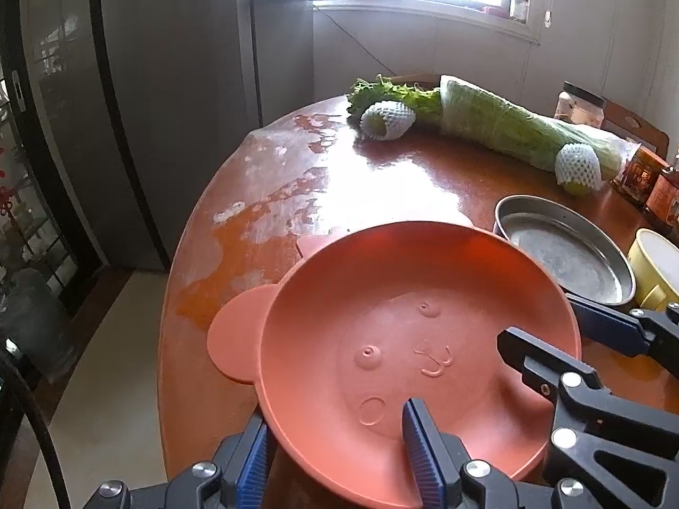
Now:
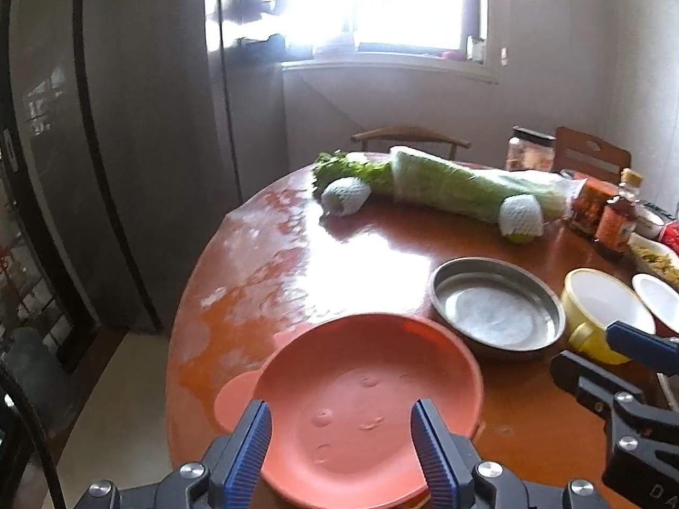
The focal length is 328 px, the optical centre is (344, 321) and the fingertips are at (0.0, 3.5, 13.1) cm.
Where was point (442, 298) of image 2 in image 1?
[504, 234]
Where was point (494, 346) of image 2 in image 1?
[575, 291]
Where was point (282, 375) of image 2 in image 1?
[310, 293]
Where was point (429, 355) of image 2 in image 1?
[508, 282]
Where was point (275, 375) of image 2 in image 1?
[301, 292]
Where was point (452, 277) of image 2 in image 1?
[514, 214]
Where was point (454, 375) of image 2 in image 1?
[542, 309]
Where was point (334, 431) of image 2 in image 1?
[386, 378]
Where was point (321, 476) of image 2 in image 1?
[369, 443]
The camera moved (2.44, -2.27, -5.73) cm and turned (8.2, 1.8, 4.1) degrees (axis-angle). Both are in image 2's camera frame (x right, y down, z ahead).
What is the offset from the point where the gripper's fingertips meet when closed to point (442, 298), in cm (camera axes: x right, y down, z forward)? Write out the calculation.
Same point in image 1: (504, 234)
Lens distortion: too large to triangulate
Estimated depth ~ 31.2 cm
Right of the camera ~ 9.7 cm
Down from the camera ~ -2.3 cm
Offset = (right, down, depth) - fingertips = (9.7, -2.3, 31.2) - (0.0, 3.5, 13.1) = (9.7, -5.8, 18.1) cm
Would the fingertips close on that exact spot? no
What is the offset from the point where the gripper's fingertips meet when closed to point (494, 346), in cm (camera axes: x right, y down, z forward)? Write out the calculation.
Same point in image 1: (575, 291)
Lens distortion: too large to triangulate
Estimated depth ~ 23.7 cm
Right of the camera ~ 11.7 cm
Down from the camera ~ 1.9 cm
Offset = (right, down, depth) - fingertips = (11.7, 1.9, 23.7) - (0.0, 3.5, 13.1) = (11.7, -1.6, 10.6) cm
Would the fingertips close on that exact spot? no
